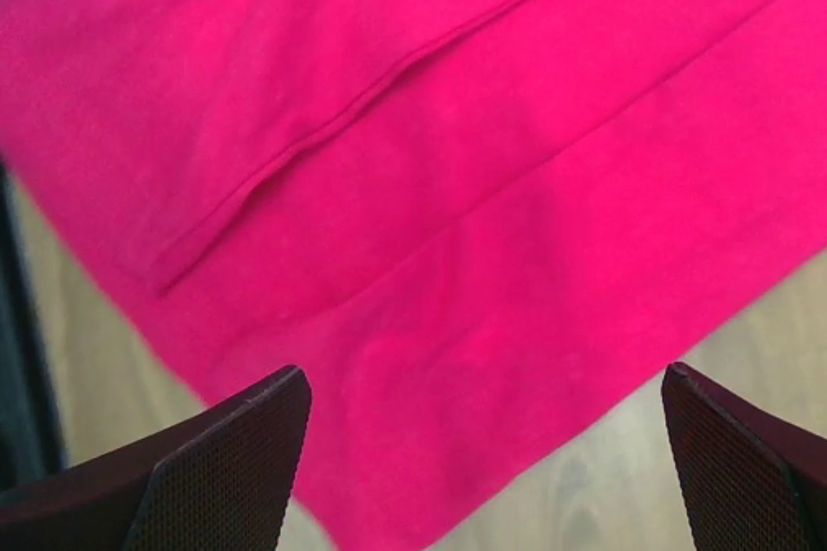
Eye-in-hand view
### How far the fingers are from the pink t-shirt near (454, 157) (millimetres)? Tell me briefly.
About 113 millimetres.

